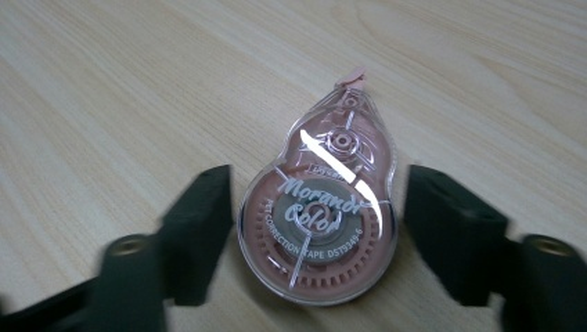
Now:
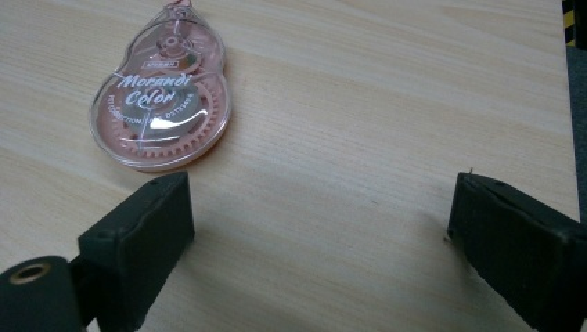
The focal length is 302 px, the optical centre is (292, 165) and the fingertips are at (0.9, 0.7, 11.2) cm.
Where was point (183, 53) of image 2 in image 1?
[354, 162]
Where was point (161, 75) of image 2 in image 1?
[327, 190]
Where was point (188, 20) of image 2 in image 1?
[361, 111]
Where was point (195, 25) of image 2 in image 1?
[367, 119]
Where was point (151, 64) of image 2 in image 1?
[318, 169]
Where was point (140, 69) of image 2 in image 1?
[304, 173]
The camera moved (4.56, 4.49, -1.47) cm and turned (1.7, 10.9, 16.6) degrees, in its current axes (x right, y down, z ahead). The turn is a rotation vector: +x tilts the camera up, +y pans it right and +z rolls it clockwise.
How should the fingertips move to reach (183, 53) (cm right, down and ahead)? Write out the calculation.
Match in image 1: (354, 162)
Lens distortion: small
With the camera's turn undone = (354, 162) rotated by (-1.7, -10.9, -16.6) degrees = (294, 162)
Parallax in x = 294 − 183 = 111 px
Pixels from centre = 294 − 292 = 2 px
Depth = (focal length × move right − pixels from centre × move ahead) ÷ parallax = (302 × 4.56 − 2 × (-1.47)) ÷ 111 = (1377.12 − (-2.94)) ÷ 111 = 1380.06 ÷ 111 = 12.4 cm
Right of the camera = (x − centre x) × depth ÷ focal length = (183 − 292) × 12.4 ÷ 302 = -4.5 cm
Down from the camera = (y − centre y) × depth ÷ focal length = (53 − 165) × 12.4 ÷ 302 = -4.6 cm
From the fingertips = (right, down, depth) − fingertips = (-4.5, -4.6, 12.4) − (0.9, 0.7, 11.2) = (-5.4, -5.3, 1.2) cm
Is that point where the fingertips would close? no
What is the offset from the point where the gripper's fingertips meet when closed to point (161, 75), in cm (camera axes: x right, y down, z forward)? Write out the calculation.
Match in image 1: (327, 190)
Lens distortion: small
With the camera's turn undone = (327, 190) rotated by (-1.7, -10.9, -16.6) degrees = (277, 196)
Parallax in y = 196 − 75 = 121 px
Pixels from centre = 196 − 165 = 31 px
Depth = (focal length × move down − pixels from centre × move ahead) ÷ parallax = (302 × 4.49 − 31 × (-1.47)) ÷ 121 = (1355.98 − (-45.57)) ÷ 121 = 1401.55 ÷ 121 = 11.6 cm
Right of the camera = (x − centre x) × depth ÷ focal length = (161 − 292) × 11.6 ÷ 302 = -5.0 cm
Down from the camera = (y − centre y) × depth ÷ focal length = (75 − 165) × 11.6 ÷ 302 = -3.5 cm
From the fingertips = (right, down, depth) − fingertips = (-5.0, -3.5, 11.6) − (0.9, 0.7, 11.2) = (-5.9, -4.2, 0.4) cm
Is that point where the fingertips would close? no
